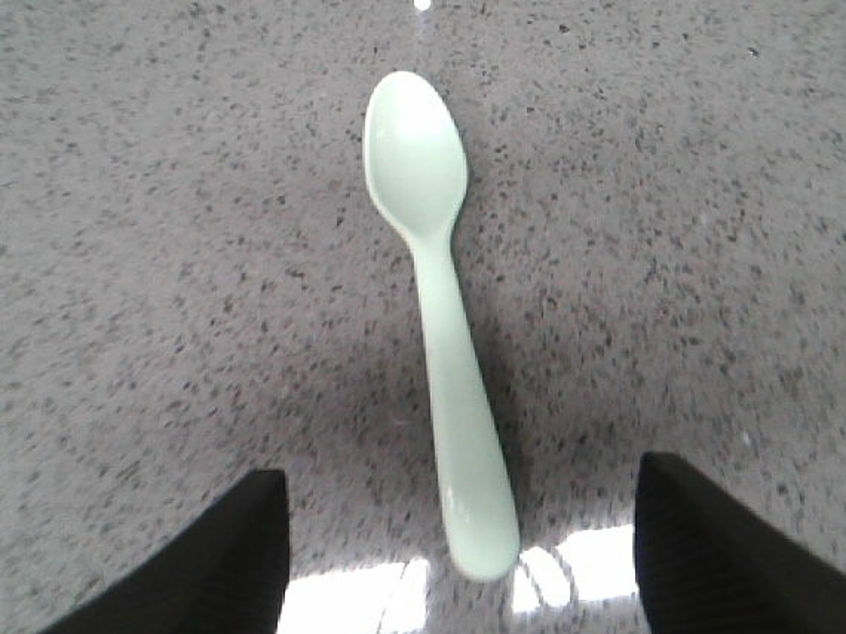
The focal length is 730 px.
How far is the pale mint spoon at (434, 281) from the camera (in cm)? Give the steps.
Physical size ≈ 16.2 cm
Endpoints: (399, 71), (484, 579)
Size in pixels = √((484 - 399)² + (579 - 71)²) = 515 px
Depth = focal length · physical size / size in pixels = 730 · 16.2 / 515 = 23.0 cm
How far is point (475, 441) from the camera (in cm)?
22.5
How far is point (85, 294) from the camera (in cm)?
24.3
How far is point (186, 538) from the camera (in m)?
0.091
